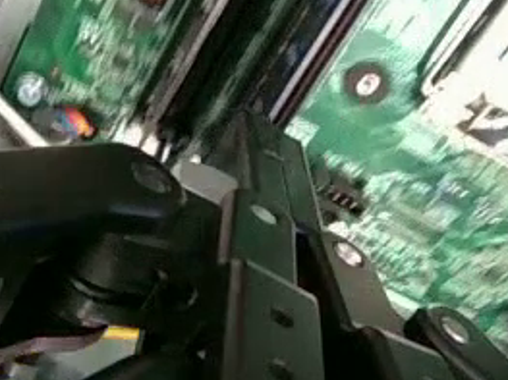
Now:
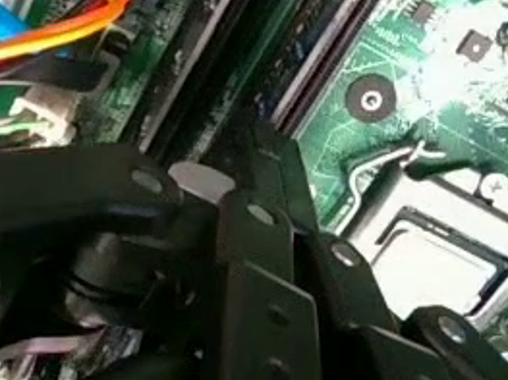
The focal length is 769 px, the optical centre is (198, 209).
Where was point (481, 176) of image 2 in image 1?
out of view
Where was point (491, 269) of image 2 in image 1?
out of view
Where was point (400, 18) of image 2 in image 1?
out of view
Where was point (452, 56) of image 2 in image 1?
out of view
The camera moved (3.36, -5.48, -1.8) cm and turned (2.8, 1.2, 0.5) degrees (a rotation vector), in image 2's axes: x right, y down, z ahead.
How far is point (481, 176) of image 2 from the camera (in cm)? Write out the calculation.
Same point in image 1: out of view, so can't triangulate
Estimated depth ≈ 18.9 cm
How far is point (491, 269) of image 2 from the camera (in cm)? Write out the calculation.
Same point in image 1: out of view, so can't triangulate
Estimated depth ≈ 19.7 cm
